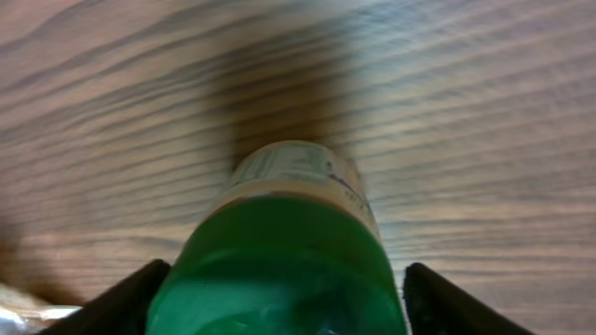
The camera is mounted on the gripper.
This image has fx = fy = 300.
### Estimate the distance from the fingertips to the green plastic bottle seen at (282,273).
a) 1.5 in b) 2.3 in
a

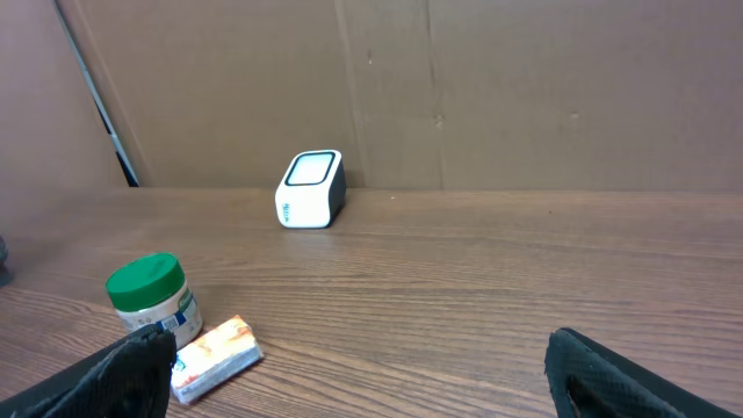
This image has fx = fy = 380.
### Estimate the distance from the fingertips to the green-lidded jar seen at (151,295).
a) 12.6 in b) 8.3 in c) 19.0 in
a

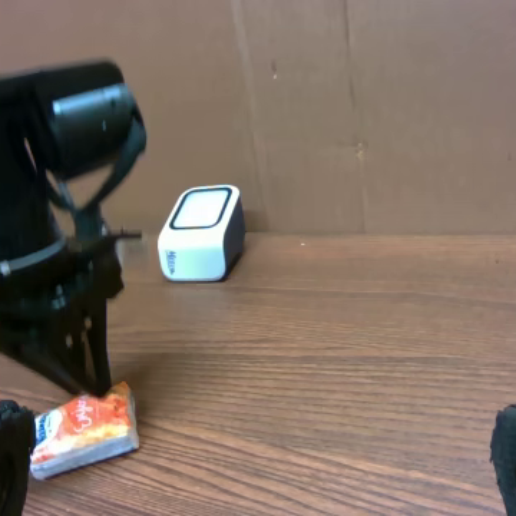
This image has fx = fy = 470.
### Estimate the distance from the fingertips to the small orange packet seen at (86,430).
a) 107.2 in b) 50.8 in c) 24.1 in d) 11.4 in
d

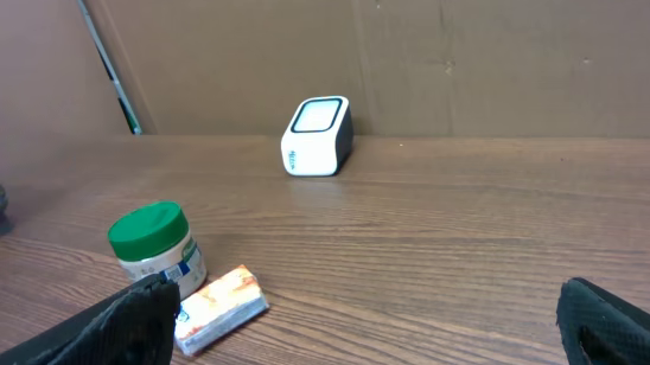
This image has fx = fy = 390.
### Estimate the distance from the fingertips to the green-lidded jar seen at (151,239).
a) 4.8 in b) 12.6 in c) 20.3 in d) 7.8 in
b

